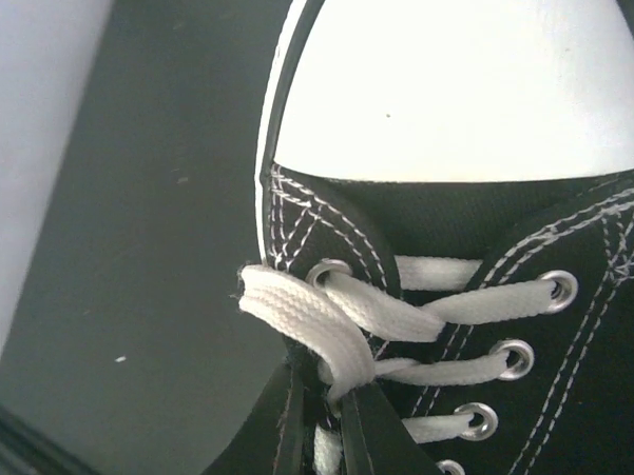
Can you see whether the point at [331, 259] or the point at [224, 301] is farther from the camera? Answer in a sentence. For the point at [331, 259] versus the point at [224, 301], the deeper object is the point at [224, 301].
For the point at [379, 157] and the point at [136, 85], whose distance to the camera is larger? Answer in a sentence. Checking the point at [379, 157] against the point at [136, 85], the farther from the camera turns out to be the point at [136, 85].
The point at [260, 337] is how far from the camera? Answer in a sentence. The range from the camera to the point at [260, 337] is 0.349 meters.
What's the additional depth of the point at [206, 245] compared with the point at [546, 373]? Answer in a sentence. Along the optical axis, the point at [206, 245] is offset behind the point at [546, 373] by 0.317 meters.
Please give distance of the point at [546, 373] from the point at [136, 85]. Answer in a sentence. Measured in 3D, the distance from the point at [546, 373] to the point at [136, 85] is 0.589 meters.
